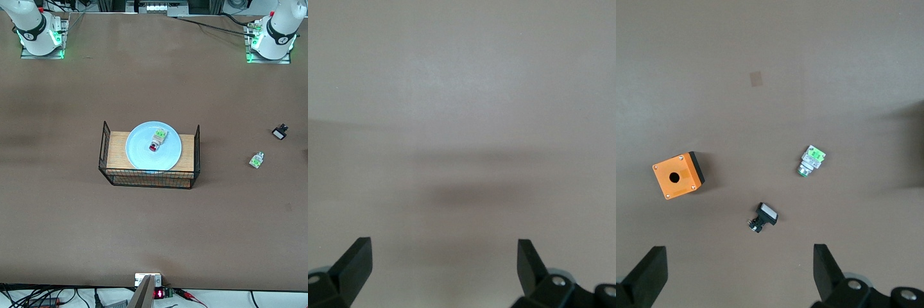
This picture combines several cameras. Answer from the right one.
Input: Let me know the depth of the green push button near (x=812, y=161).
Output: 51.9cm.
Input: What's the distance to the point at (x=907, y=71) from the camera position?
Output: 51.8cm.
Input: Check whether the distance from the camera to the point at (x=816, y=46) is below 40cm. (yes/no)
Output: No.
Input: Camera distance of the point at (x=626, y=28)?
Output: 51.0cm.
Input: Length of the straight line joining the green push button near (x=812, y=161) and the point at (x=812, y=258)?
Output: 23.4cm.
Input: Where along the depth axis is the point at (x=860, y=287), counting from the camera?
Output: 10.3cm.
